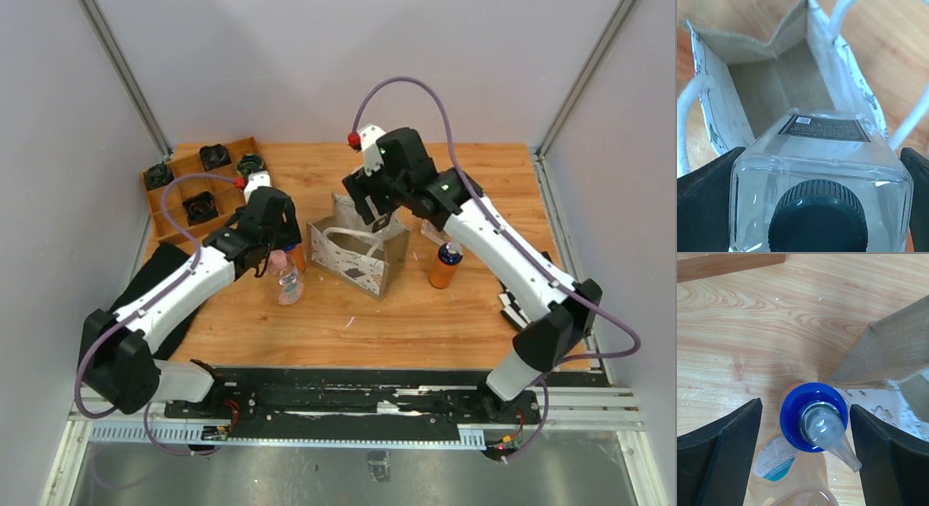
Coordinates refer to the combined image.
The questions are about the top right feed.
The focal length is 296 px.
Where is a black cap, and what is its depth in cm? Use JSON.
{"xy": [819, 198], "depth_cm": 9.0}
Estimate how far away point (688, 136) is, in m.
0.391
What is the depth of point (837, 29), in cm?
26.2
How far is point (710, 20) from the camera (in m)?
0.396
